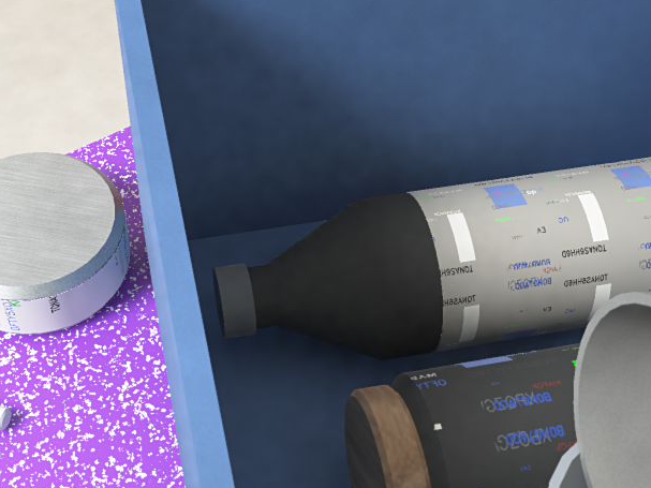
the bottle @ <491, 259> / point <271, 282> distance ... 9 centimeters.
nearer item, point <517, 390> vs point <257, 367> ... Point <517, 390>.
the can @ <32, 242> / point <603, 138> distance ... 27 centimeters.
